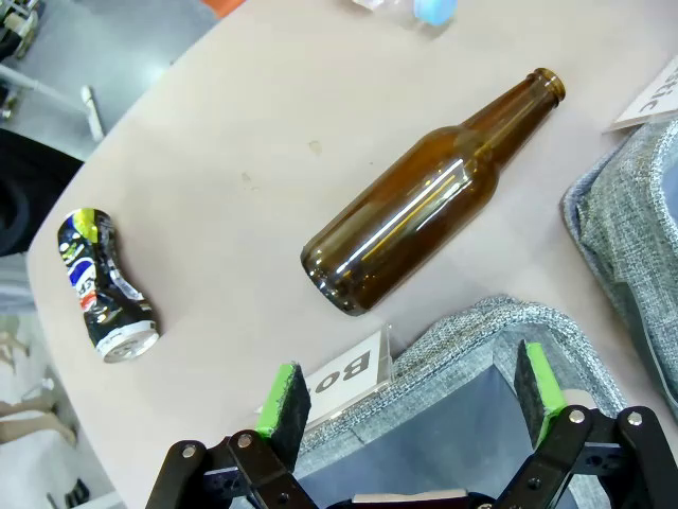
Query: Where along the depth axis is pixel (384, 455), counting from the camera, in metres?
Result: That's 0.229 metres.
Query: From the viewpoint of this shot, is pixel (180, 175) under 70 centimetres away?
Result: yes
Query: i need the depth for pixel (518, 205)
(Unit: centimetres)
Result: Depth: 22.6 centimetres.
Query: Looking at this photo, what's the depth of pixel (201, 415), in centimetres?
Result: I'd say 27.3 centimetres.
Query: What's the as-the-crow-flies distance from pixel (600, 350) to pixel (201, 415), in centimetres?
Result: I get 29.1 centimetres.
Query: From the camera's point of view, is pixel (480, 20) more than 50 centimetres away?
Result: no
